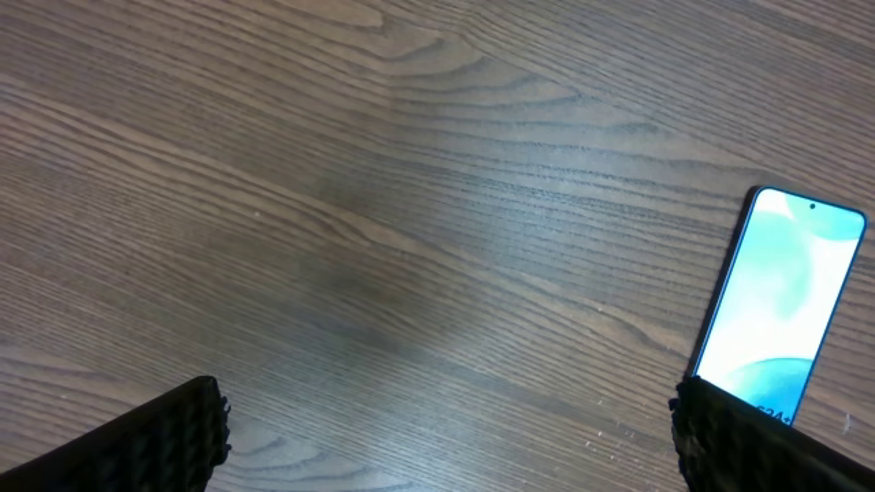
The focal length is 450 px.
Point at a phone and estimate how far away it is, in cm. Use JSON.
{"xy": [797, 239], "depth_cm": 28.2}
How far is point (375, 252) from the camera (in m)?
0.290
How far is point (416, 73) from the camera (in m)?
0.278
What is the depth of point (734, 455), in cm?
7.1
